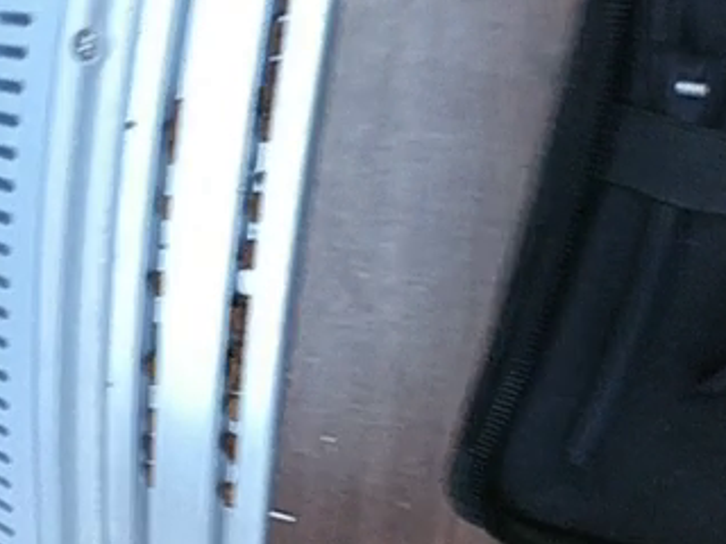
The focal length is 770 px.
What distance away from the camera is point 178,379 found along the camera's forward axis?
23.4 centimetres

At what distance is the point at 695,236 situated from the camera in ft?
0.563

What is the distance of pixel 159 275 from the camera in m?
0.232

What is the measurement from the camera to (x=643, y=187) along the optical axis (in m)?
0.170

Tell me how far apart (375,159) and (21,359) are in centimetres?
14.4

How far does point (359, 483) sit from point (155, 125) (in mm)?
121

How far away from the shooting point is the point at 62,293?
240 millimetres

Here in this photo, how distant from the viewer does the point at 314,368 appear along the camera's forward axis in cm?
22.0

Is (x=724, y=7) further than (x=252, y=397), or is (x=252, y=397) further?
(x=252, y=397)

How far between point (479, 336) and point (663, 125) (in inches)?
2.90

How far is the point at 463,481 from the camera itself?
19.6 centimetres

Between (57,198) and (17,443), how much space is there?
94 mm

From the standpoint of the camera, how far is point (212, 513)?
24.0cm

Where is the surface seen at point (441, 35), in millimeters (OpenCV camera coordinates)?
(20, -61, 192)

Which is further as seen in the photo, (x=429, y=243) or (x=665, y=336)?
(x=429, y=243)

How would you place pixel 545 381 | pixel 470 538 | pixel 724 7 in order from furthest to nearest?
1. pixel 470 538
2. pixel 545 381
3. pixel 724 7

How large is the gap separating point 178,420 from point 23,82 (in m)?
0.120

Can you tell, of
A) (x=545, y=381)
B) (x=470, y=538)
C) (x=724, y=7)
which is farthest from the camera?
(x=470, y=538)

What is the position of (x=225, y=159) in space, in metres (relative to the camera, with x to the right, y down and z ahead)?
(-0.039, -0.032, 0.217)

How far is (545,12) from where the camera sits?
0.183 meters

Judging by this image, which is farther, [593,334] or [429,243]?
[429,243]

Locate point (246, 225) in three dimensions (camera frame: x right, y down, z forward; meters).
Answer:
(-0.034, -0.013, 0.220)

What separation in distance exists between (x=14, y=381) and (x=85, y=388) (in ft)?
0.105
